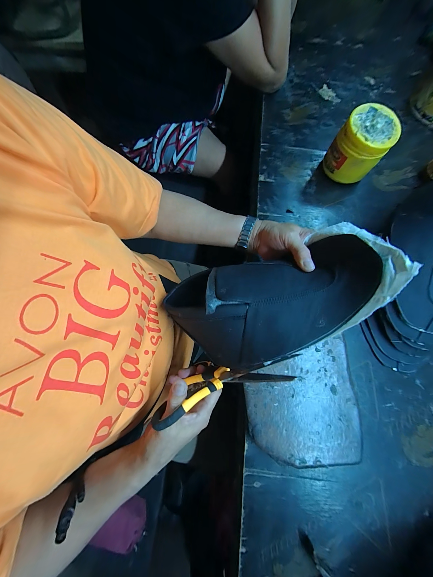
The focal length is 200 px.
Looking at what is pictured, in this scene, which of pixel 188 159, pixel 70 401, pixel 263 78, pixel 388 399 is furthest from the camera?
pixel 188 159

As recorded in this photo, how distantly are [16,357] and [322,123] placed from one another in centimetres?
66.4

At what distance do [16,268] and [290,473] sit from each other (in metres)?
0.418

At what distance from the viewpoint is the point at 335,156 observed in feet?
1.264

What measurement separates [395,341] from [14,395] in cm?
47.6

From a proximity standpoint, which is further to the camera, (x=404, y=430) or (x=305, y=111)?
(x=305, y=111)

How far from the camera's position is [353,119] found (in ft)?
1.110

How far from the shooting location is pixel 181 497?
0.710 meters

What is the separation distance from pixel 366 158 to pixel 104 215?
1.470ft

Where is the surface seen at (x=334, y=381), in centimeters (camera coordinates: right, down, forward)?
(18.5, 14.7, 31.1)

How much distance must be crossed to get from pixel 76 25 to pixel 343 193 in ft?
5.054

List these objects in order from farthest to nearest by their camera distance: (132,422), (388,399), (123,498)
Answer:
(388,399) > (132,422) > (123,498)

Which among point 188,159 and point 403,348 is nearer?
point 403,348

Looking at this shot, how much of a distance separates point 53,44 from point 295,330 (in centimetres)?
150.1

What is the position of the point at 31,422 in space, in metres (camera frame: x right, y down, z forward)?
(-0.140, 0.102, 0.150)

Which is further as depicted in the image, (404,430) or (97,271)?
(404,430)

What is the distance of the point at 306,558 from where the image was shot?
10.68 inches

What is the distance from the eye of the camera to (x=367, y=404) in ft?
1.061

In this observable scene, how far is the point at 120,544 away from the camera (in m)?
0.402

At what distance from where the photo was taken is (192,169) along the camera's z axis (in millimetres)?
640

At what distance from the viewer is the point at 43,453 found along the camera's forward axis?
15.6 cm

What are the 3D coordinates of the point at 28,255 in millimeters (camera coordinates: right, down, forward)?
(-137, -24, 144)

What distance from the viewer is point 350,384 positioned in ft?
1.022
